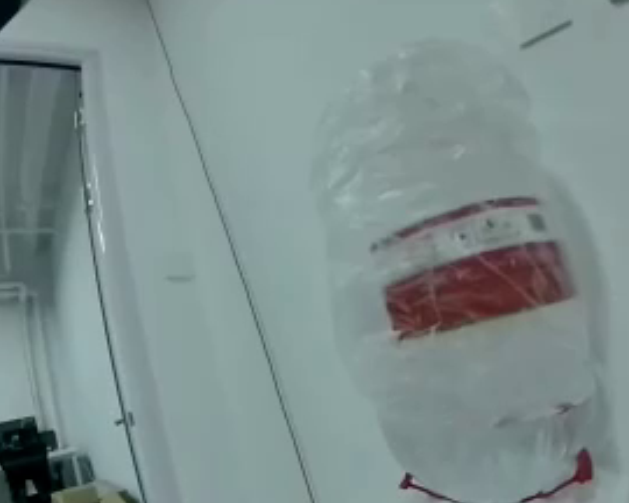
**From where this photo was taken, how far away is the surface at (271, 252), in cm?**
~84.2 centimetres

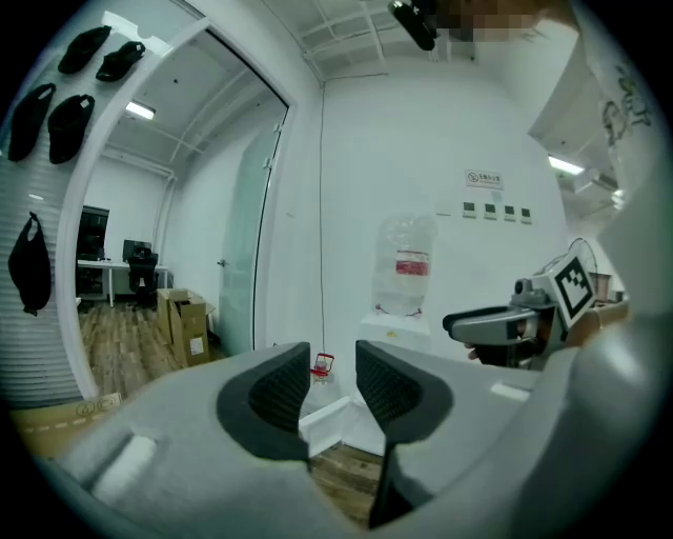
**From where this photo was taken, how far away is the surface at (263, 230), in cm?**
~94.0 centimetres

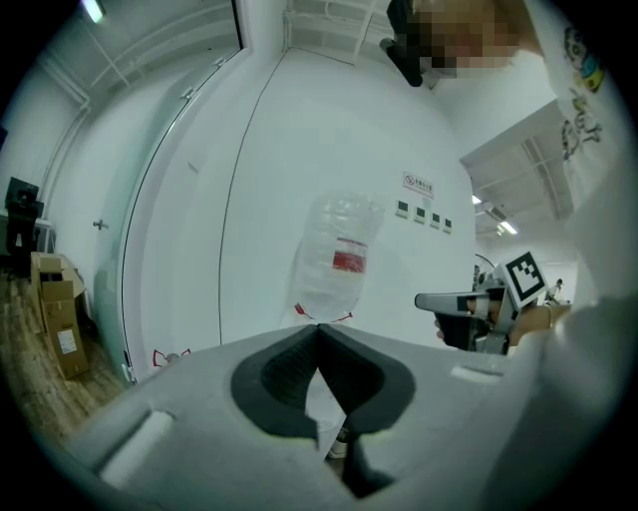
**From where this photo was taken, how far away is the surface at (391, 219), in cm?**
~77.5 centimetres

